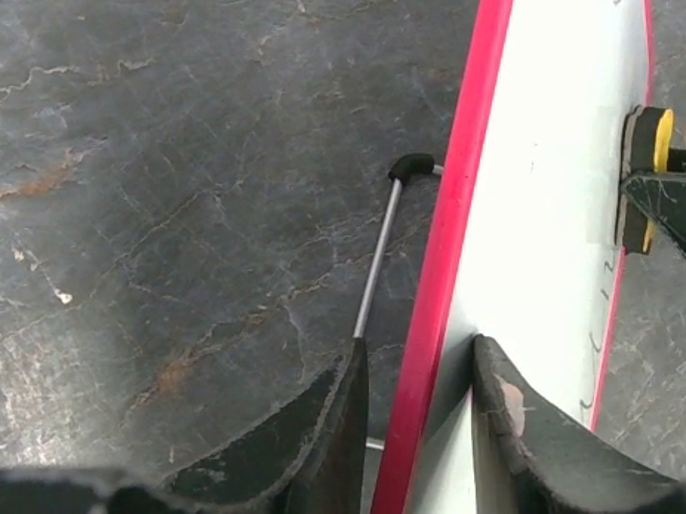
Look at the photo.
I'm trying to tell which is farther from the camera, pixel <64, 439> or pixel <387, 483>. pixel <64, 439>
Let me know the depth of pixel <126, 387>. (in cm) 29.8
Checking: how far is pixel <406, 357> from my camera right now (cm)? 12.1
What depth would a depth sensor at the camera report for pixel <265, 128> (cm)? 32.2
